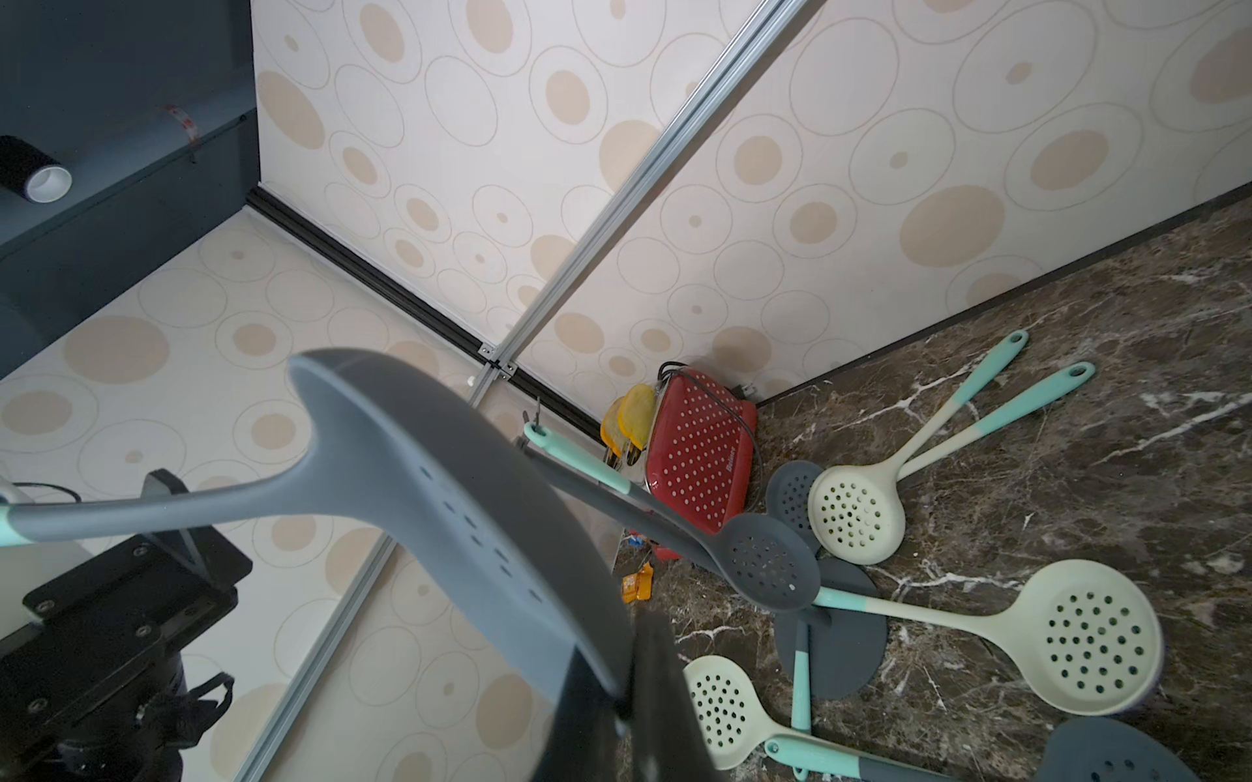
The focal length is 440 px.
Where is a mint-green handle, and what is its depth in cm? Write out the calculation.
Pixel: (545, 438)
Opposite edges: (524, 427), (629, 488)
Size in pixels = √((629 - 524)² + (488 - 427)²) = 121 px
Actual size ≈ 10.7 cm
Depth = focal length × actual size / size in pixels = 440 × 10.7 / 121 = 38.9 cm
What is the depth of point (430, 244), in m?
0.81
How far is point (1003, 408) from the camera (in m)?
0.45
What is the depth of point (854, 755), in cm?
39.2
